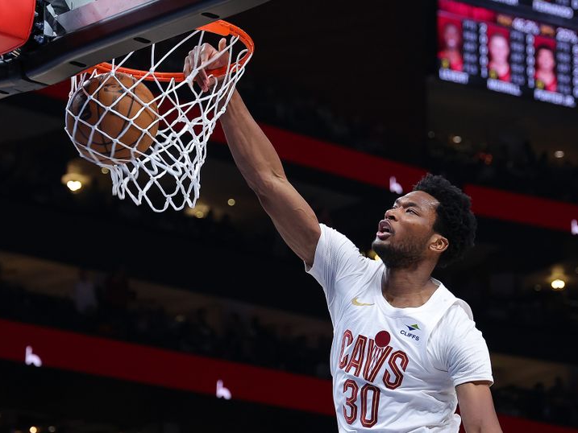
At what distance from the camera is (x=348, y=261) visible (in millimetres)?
3738

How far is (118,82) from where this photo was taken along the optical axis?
12.4 feet

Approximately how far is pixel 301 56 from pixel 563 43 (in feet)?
15.7

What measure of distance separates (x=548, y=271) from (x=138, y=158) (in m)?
18.4

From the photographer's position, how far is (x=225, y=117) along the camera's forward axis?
12.2 feet

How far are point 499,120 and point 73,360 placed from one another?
471 inches

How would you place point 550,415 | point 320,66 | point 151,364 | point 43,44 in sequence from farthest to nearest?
point 320,66, point 550,415, point 151,364, point 43,44

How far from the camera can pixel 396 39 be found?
19.5 metres

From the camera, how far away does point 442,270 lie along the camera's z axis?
59.5 ft

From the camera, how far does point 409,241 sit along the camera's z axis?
3633mm

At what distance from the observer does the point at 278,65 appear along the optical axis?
18.7 meters

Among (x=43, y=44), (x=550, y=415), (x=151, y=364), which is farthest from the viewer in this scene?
(x=550, y=415)

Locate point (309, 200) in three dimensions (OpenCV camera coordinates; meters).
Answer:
(0.37, -0.28, 18.39)

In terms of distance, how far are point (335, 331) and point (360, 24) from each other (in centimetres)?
1576

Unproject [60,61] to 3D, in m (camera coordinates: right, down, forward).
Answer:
(-0.71, -0.48, 3.23)

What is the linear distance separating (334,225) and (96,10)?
1502cm

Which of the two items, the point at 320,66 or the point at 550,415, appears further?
the point at 320,66

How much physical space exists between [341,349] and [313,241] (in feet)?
1.37

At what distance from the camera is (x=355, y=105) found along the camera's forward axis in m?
19.3

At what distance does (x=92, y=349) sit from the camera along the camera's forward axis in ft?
41.9

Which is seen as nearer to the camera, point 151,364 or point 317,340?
point 151,364

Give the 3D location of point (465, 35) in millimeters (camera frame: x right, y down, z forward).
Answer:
(2663, -2742, 15639)

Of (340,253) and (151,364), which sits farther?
(151,364)
